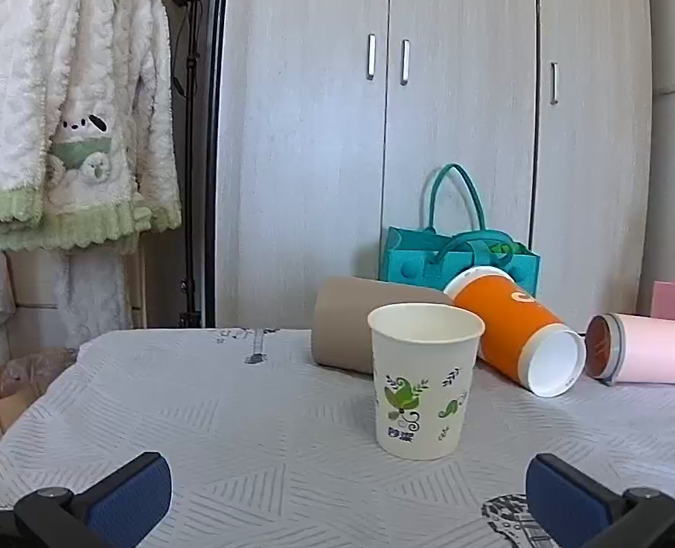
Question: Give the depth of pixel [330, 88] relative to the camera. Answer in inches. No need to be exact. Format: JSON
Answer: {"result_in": 43}

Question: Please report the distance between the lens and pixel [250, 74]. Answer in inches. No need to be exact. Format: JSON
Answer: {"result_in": 42}

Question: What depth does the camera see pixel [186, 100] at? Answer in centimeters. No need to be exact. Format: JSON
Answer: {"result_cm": 130}

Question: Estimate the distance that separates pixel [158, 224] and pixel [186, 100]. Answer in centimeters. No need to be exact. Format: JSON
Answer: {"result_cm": 44}

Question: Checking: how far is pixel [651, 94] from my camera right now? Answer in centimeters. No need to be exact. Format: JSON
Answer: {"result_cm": 121}

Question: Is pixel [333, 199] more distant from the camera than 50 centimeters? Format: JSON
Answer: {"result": true}

